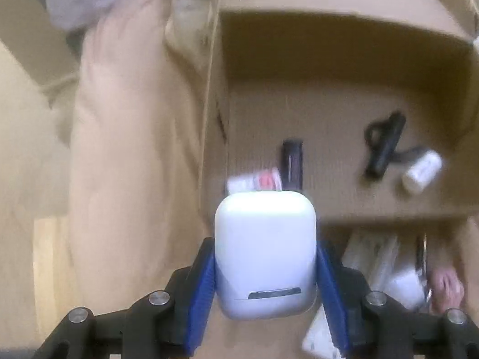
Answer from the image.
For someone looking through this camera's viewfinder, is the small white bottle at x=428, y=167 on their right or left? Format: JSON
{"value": "right"}
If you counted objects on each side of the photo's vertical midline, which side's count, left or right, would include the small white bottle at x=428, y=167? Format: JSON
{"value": "right"}
